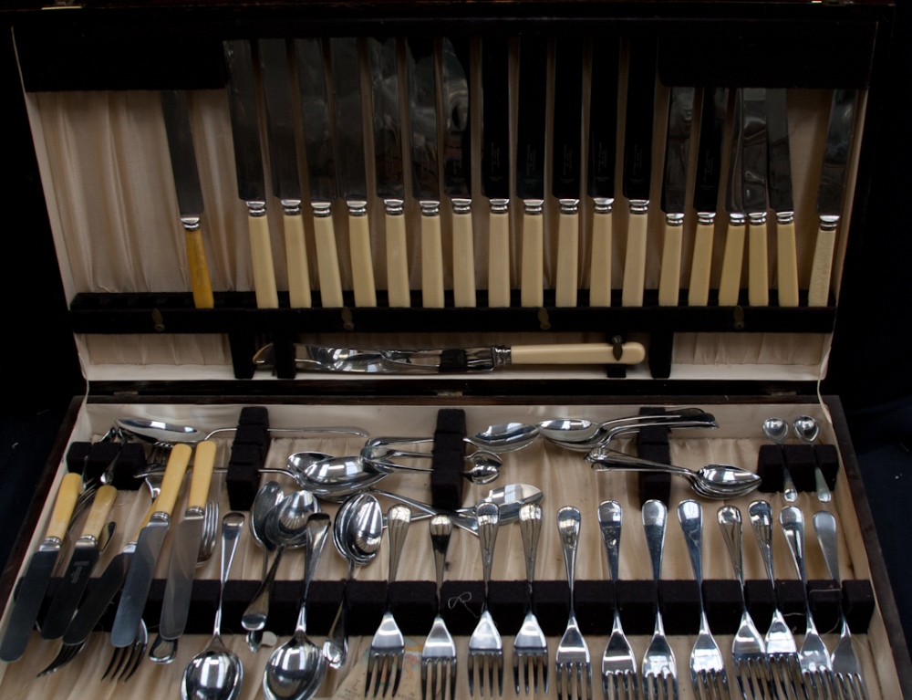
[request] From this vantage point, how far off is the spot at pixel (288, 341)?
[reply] 124.0 centimeters.
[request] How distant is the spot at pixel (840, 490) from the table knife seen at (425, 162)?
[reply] 45.9 centimeters.
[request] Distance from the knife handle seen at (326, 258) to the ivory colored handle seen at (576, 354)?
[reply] 24.5 centimeters.
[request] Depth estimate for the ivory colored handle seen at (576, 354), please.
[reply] 123.6 centimeters.
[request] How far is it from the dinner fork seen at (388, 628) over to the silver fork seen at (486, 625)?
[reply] 7.9 centimeters.
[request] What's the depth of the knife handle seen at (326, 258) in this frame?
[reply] 120.0 centimeters.
